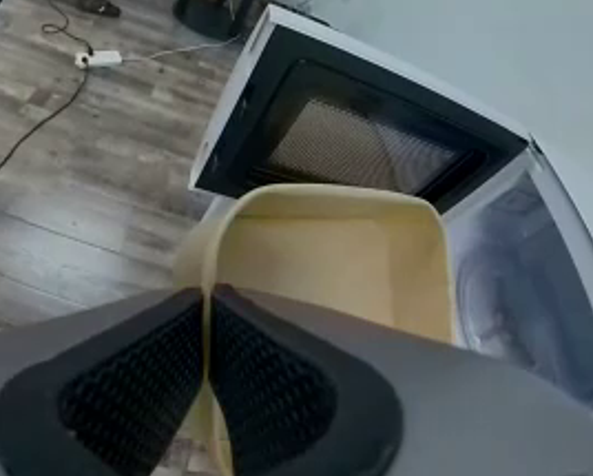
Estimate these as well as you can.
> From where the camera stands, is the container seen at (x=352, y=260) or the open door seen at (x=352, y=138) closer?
The container.
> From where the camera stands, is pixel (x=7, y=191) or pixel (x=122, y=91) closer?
Pixel (x=7, y=191).
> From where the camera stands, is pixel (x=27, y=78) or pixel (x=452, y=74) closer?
Pixel (x=27, y=78).
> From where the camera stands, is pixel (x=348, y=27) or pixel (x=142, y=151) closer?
Pixel (x=142, y=151).
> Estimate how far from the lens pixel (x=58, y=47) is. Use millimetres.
1137 millimeters.
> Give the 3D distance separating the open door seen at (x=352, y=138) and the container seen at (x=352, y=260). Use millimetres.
201 millimeters.
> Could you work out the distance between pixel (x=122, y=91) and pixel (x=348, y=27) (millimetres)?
1989 millimeters.
